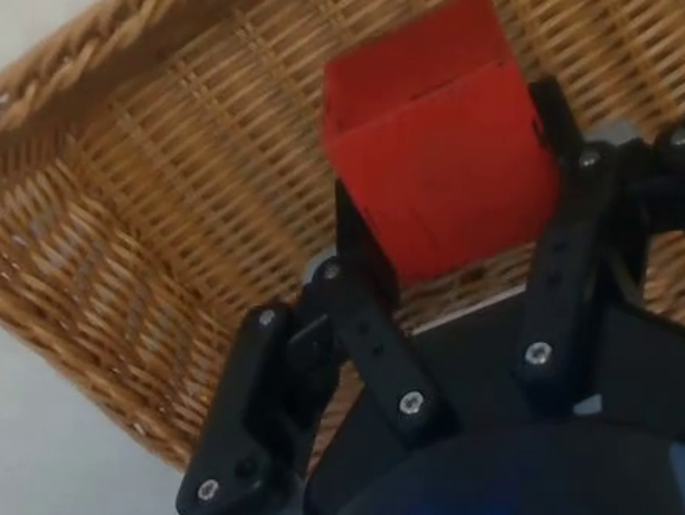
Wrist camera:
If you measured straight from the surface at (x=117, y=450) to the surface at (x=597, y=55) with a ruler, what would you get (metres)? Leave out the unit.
0.281
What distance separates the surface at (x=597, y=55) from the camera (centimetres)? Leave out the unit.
30.6
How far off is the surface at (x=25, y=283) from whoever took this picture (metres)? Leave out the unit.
0.325
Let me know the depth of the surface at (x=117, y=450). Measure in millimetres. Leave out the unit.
445
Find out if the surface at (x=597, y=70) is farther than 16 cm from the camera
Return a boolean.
True
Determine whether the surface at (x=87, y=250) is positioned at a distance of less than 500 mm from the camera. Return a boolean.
True
